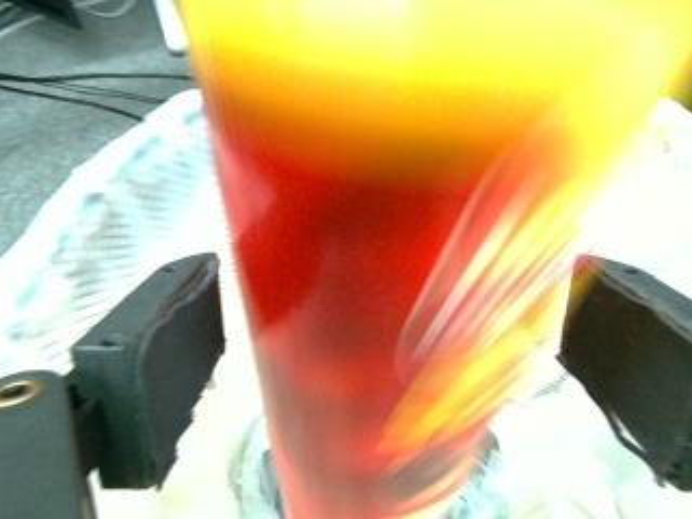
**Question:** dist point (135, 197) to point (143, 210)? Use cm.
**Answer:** 0.6 centimeters

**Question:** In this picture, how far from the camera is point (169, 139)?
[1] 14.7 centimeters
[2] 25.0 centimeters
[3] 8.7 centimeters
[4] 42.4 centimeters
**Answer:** 1

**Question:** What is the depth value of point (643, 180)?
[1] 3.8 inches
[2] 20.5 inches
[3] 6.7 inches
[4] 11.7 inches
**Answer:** 3

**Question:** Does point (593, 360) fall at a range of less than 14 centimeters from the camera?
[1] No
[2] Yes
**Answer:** 2

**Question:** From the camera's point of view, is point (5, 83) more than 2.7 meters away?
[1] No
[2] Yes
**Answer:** 1

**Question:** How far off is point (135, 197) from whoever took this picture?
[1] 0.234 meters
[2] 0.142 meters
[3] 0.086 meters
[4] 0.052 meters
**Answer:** 2

